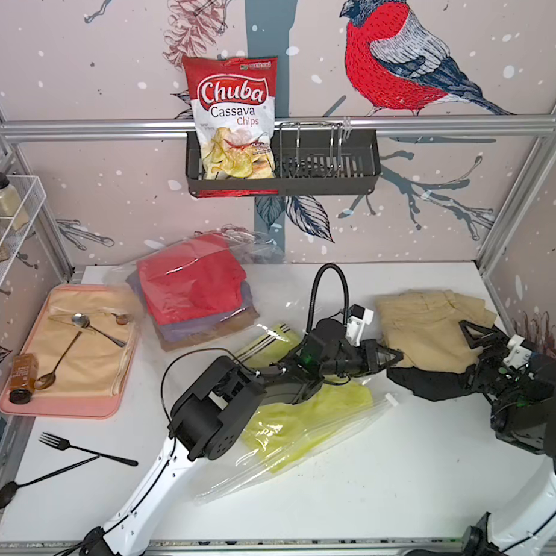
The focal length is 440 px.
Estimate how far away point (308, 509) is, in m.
0.831
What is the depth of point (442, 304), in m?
1.008
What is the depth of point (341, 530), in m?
0.810
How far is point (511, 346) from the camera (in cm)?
89.1
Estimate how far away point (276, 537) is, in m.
0.810
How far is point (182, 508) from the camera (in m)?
0.831
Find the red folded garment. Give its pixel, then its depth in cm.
(197, 277), 107.6 cm
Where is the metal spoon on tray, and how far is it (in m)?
(84, 323), 1.096 m
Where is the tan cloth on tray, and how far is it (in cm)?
(85, 338), 107.8 cm
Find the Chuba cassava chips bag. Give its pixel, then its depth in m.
(234, 115), 0.838 m
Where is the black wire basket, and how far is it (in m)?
(312, 158), 1.094 m
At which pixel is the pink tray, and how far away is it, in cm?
(77, 361), 103.2 cm
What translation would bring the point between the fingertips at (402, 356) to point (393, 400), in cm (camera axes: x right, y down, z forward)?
-2.1, 8.9, -0.9
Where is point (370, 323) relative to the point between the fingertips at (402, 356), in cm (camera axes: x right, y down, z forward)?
-6.5, -7.0, 0.3
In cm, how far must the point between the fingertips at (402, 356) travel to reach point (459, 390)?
14.8
